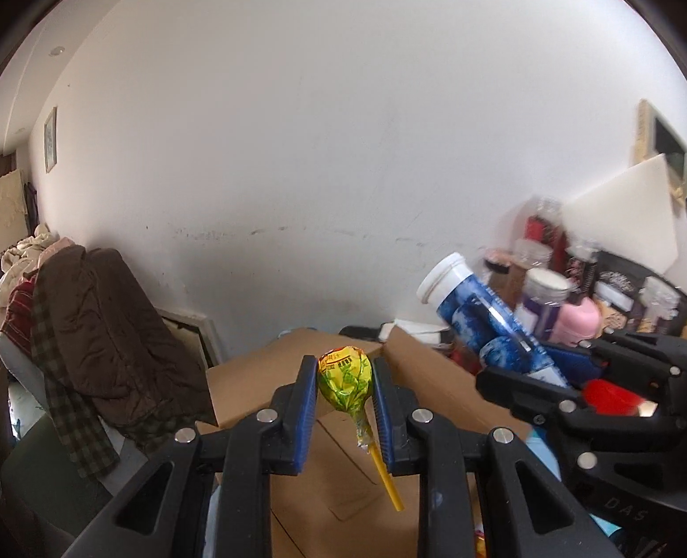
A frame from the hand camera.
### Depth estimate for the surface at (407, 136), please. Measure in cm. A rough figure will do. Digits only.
40

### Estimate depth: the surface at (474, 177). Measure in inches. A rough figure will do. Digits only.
16

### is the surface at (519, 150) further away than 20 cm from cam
Yes

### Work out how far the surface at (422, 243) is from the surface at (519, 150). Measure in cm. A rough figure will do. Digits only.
25

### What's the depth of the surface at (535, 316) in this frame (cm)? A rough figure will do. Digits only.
25

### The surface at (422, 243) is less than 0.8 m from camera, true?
Yes

